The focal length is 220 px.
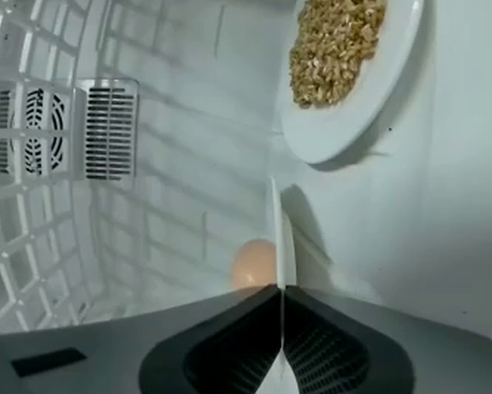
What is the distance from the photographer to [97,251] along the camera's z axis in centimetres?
22.4

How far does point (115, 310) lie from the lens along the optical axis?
0.21 meters

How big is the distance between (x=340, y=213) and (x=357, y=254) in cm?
2.3

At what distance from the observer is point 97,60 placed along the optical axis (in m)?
0.18

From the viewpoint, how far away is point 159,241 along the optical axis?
0.755 ft

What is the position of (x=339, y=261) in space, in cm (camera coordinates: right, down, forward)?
(5.2, 3.8, 11.8)

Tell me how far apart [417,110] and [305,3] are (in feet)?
0.39

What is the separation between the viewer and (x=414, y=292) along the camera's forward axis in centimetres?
6.4

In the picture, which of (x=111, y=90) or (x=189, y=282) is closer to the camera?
(x=111, y=90)

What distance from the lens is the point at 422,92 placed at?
0.189 ft

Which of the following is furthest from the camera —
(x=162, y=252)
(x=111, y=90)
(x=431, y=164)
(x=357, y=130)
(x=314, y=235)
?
(x=162, y=252)

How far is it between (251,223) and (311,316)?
156 millimetres

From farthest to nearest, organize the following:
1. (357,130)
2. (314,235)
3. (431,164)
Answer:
(314,235), (357,130), (431,164)

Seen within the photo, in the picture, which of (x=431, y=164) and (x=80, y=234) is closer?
(x=431, y=164)

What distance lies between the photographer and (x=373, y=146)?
8.3cm

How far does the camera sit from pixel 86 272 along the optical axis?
21.9 cm

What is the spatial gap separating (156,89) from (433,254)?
9.22 inches

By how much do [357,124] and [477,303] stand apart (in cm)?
7.8

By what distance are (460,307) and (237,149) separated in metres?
0.20

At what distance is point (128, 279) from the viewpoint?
0.24 meters

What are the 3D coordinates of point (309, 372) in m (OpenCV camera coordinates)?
(0.025, 0.078, 0.083)

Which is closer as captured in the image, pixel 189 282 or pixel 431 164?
pixel 431 164

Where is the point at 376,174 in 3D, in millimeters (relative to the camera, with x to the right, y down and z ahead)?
(54, -9, 83)
